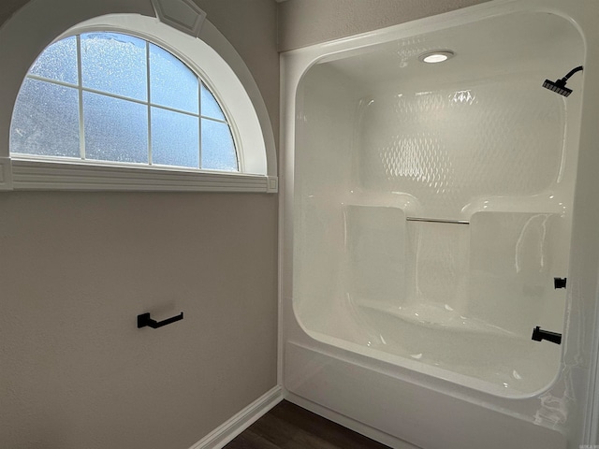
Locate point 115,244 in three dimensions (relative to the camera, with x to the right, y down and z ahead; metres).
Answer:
(-0.66, 0.07, 1.23)

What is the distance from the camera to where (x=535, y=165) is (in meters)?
1.89

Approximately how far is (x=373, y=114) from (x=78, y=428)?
2.28 metres

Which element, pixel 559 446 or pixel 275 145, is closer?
pixel 559 446

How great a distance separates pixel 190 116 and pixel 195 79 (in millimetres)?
198

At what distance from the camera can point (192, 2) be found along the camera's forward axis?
142 cm

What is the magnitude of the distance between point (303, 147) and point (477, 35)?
38.2 inches

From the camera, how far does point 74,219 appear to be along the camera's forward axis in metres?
1.12

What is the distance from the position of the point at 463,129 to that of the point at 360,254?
102 cm

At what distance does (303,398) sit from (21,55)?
194 cm

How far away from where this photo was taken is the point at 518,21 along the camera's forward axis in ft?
4.49

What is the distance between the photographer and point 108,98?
4.46ft

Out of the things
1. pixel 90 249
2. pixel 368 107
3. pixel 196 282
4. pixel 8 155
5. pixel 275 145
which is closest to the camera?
pixel 8 155

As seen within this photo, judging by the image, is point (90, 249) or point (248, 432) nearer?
point (90, 249)

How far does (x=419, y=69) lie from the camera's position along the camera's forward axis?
200cm

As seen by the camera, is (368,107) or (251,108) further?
(368,107)

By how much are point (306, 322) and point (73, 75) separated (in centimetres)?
164

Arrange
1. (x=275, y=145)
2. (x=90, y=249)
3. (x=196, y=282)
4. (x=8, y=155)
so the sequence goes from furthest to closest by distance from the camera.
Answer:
(x=275, y=145), (x=196, y=282), (x=90, y=249), (x=8, y=155)

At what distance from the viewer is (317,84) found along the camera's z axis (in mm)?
2037

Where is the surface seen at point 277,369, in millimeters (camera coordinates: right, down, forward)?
(-130, 855, 2045)

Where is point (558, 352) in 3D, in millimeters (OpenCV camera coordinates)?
(1299, 641, 1735)

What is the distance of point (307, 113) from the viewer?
2008mm

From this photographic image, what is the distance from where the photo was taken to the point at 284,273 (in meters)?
1.99
